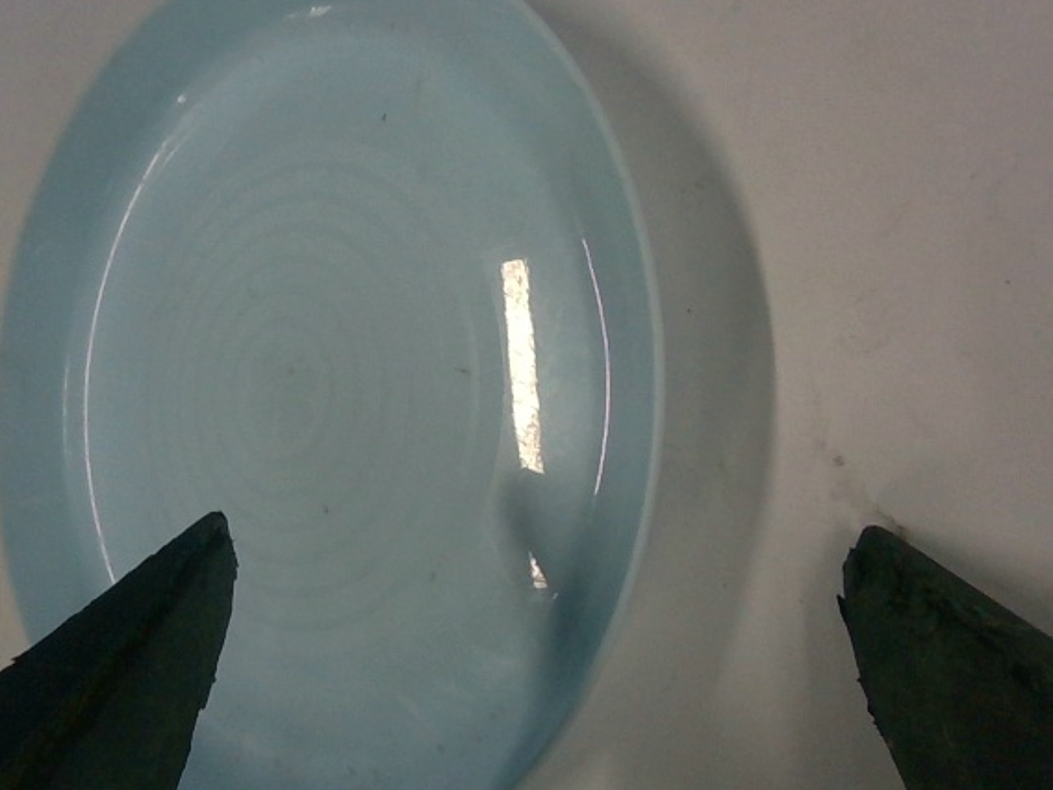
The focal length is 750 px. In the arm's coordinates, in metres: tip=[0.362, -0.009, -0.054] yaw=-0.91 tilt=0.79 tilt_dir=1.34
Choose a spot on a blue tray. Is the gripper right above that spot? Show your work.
Blue tray: pixel (330, 364)
Spot straight below the gripper: (603, 528)
Error right in the picture: about -0.061 m
Error up in the picture: about 0.029 m
Picture right, in the arm's axes = (cos(yaw), sin(yaw)) = (cos(-0.91), sin(-0.91)) = (0.614, -0.790)
Picture up, in the arm's axes = (-sin(yaw), cos(yaw)) = (0.790, 0.614)
Move = error right * picture right + error up * picture up = -0.061 * (0.614, -0.790) + 0.029 * (0.790, 0.614) = (-0.015, 0.066) m
Target = tip + move = (0.362, -0.009) + (-0.015, 0.066) = (0.347, 0.057) m
Distance to move = sqrt((-0.015)^2 + 0.066^2) = 0.068 m
Lined up (within 0.02 m)? 0.068 >= 0.02, so no
